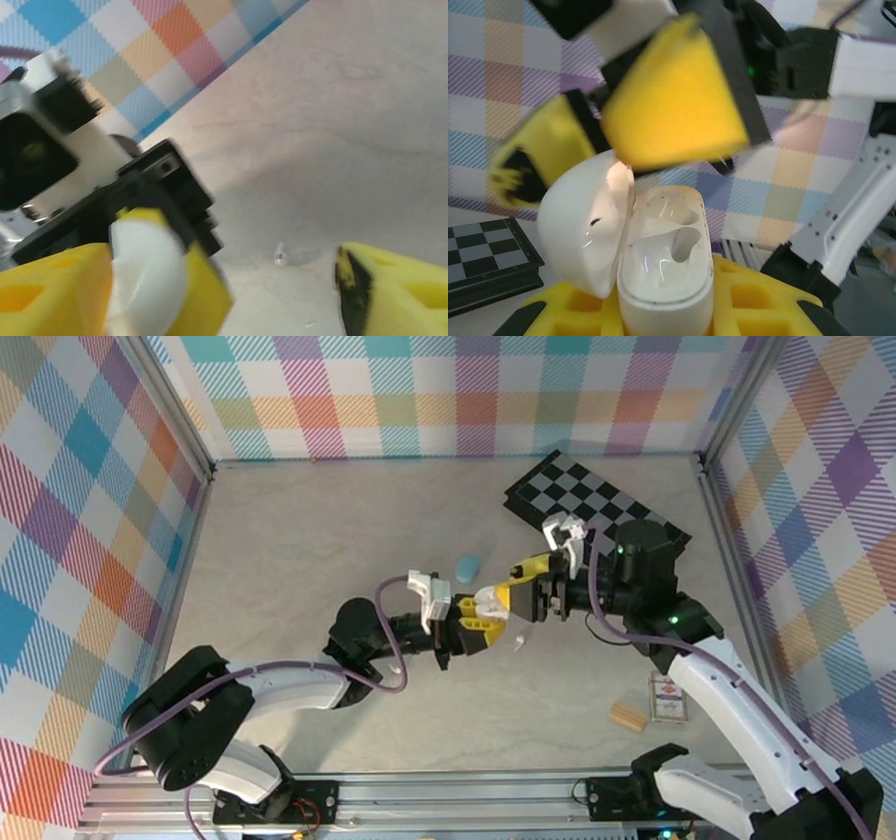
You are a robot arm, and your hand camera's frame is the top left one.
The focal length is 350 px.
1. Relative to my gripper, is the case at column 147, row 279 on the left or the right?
Should be left.
